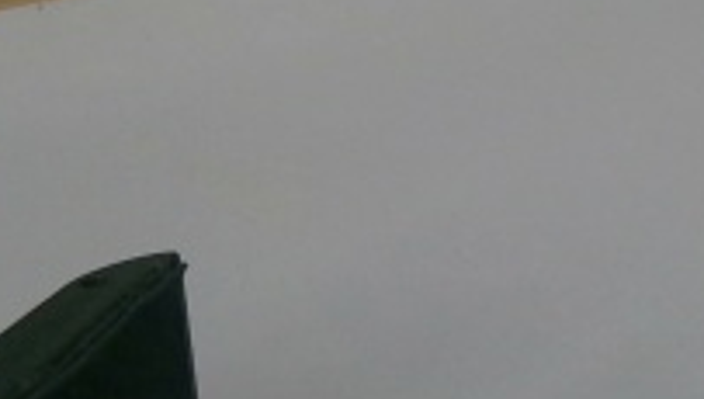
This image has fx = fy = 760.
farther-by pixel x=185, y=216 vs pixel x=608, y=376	6.7 cm
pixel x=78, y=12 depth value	37.7 cm
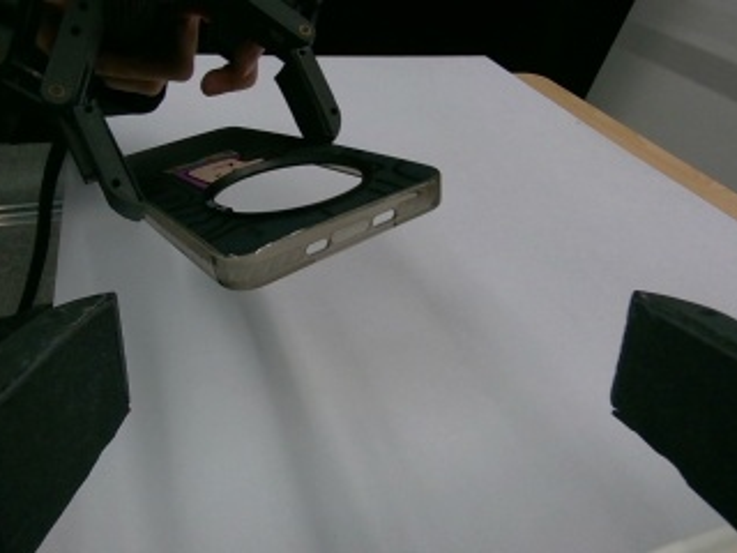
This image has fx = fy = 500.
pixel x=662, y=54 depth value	154.6 cm
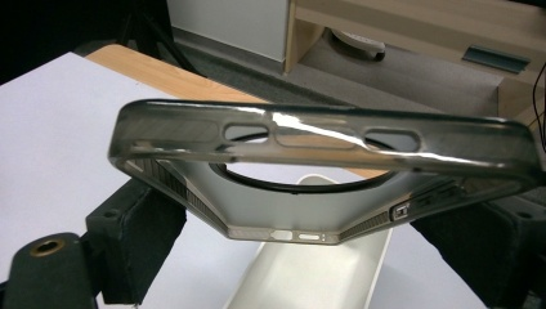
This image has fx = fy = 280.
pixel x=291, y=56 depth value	161.1 cm
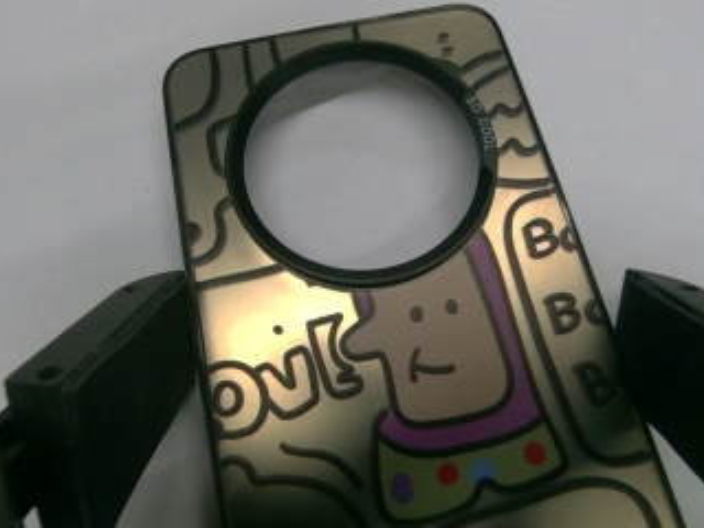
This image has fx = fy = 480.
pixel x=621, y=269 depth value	10.6 cm
